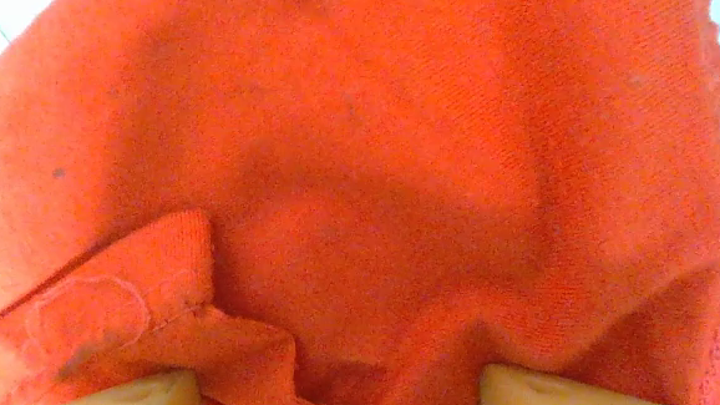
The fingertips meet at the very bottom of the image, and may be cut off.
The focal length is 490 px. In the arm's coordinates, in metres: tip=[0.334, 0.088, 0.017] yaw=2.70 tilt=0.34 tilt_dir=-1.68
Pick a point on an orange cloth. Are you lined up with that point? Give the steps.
Orange cloth: pixel (366, 130)
Spot straight below the gripper: (339, 389)
Error right in the picture ~ 0.006 m
Error up in the picture ~ 0.049 m
Picture right, in the arm's axes = (cos(yaw), sin(yaw)) = (cos(2.70), sin(2.70)) = (-0.904, 0.427)
Picture up, in the arm's axes = (-sin(yaw), cos(yaw)) = (-0.427, -0.904)
Move = error right * picture right + error up * picture up = 0.006 * (-0.904, 0.427) + 0.049 * (-0.427, -0.904) = (-0.026, -0.042) m
Target = tip + move = (0.334, 0.088) + (-0.026, -0.042) = (0.308, 0.046) m
Length of the move = sqrt((-0.026)**2 + (-0.042)**2) = 0.049 m
Lined up (within 0.02 m)? 0.049 >= 0.02, so no
